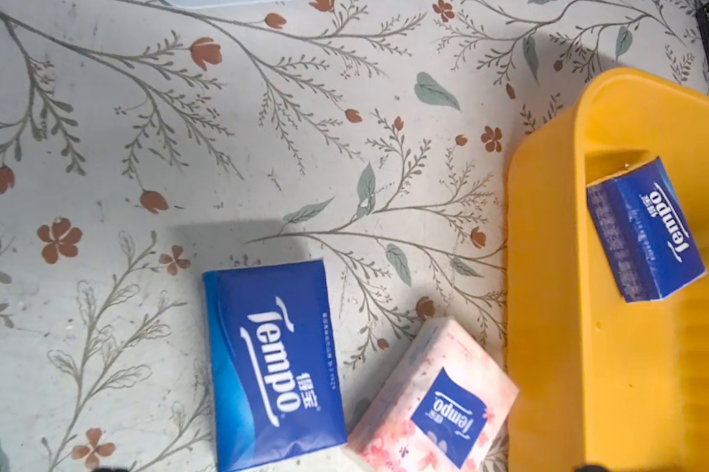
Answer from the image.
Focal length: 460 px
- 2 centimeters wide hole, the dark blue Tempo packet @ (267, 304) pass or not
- Nope.
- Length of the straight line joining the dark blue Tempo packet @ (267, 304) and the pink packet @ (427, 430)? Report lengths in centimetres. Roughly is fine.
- ~9 centimeters.
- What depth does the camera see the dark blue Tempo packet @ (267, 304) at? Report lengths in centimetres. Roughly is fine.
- ~19 centimeters.
